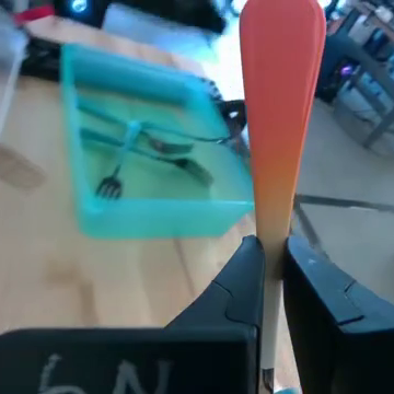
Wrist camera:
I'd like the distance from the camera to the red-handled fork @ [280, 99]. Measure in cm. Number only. 8.4
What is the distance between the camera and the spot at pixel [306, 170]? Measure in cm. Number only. 239.5
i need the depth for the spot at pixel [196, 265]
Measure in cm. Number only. 38.2
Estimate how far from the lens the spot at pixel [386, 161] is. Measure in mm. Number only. 3066
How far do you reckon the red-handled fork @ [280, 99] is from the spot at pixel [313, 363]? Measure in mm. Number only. 59
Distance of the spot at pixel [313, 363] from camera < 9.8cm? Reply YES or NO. YES.
